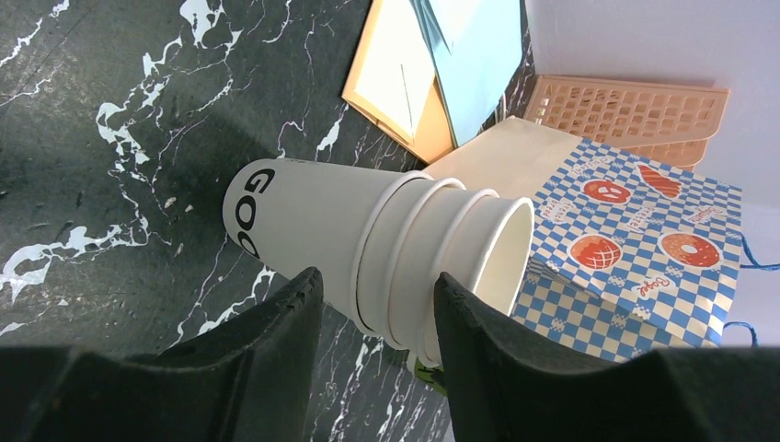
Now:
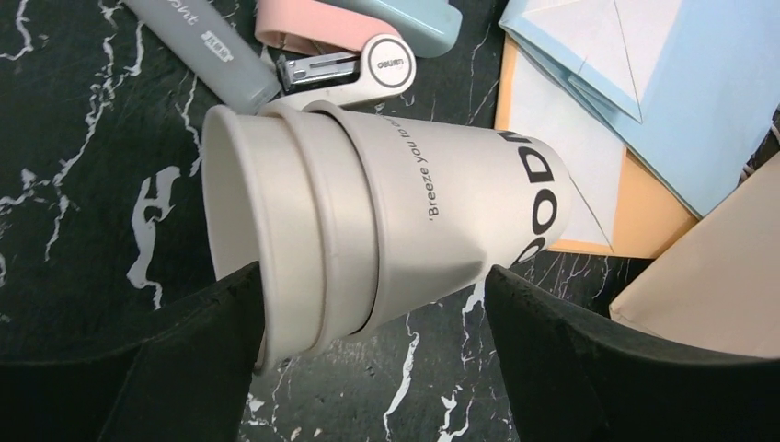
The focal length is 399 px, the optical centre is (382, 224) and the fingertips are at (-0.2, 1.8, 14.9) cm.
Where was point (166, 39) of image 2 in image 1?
out of view
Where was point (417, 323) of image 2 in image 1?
[286, 141]
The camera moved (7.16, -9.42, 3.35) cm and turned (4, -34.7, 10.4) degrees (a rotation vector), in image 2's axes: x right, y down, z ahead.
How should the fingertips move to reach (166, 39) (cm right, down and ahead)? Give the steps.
Match in image 1: out of view, so can't triangulate
Depth by eye ≈ 15.2 cm
Right of the camera ≈ -8.3 cm
Down from the camera ≈ -7.2 cm
From the fingertips = (right, down, depth) - fingertips = (-8.3, -7.2, 15.2) - (-0.2, 1.8, 14.9) = (-8.1, -9.0, 0.3) cm
Between the fingers? no
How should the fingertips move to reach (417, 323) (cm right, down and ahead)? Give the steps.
Match in image 1: (286, 141)
Lens distortion: small
Corrected for the turn = (286, 141) rotated by (-4, 34.7, -10.4) degrees = (523, 164)
Disparity in y = 164 - 323 = -159 px
Pixels from centre = 164 - 224 = -60 px
Depth = (focal length * move down - pixels from centre * move ahead) / disparity = (399 * (-9.42) - (-60) * 3.35) / (-159) = (-3758.58 - (-201)) / (-159) = -3557.58 / (-159) = 22.4 cm
Right of the camera = (x - centre x) * depth / focal length = (417 - 382) * 22.4 / 399 = 2.0 cm
Down from the camera = (y - centre y) * depth / focal length = (323 - 224) * 22.4 / 399 = 5.6 cm
From the fingertips = (right, down, depth) - fingertips = (2.0, 5.6, 22.4) - (-0.2, 1.8, 14.9) = (2.2, 3.8, 7.5) cm
Between the fingers? no
